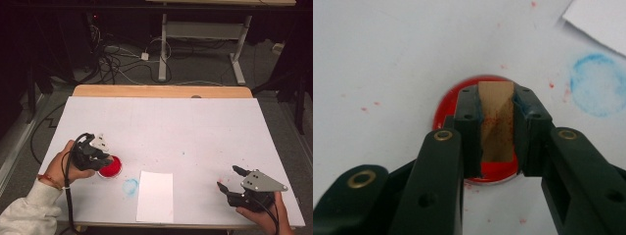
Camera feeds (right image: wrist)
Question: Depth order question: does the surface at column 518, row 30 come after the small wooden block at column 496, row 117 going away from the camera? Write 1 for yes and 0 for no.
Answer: 1

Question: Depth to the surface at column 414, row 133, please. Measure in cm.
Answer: Approx. 17.4 centimetres

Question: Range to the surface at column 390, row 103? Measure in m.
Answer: Approx. 0.181 metres

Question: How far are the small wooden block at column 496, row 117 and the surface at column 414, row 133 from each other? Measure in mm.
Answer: Approx. 91 millimetres

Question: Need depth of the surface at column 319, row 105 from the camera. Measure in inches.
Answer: Approx. 7.5 inches

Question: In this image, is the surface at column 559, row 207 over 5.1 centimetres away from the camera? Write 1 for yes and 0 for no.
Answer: 1

